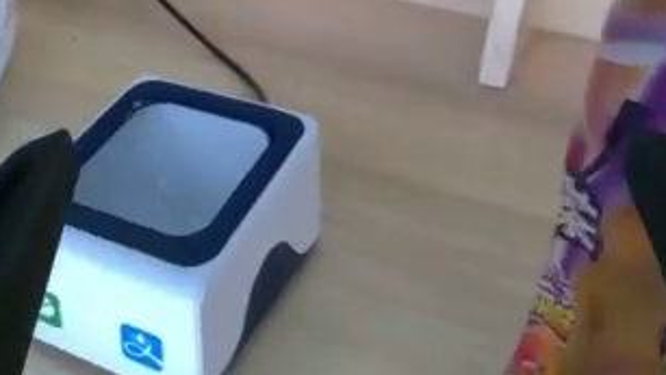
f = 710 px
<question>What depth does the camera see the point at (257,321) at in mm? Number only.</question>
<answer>274</answer>
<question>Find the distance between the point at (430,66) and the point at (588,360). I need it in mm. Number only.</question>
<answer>285</answer>
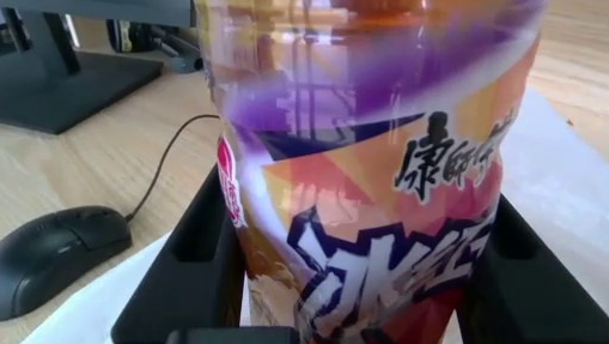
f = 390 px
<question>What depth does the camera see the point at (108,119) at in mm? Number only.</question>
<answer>384</answer>
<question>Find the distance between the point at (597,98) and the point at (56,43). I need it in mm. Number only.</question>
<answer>508</answer>
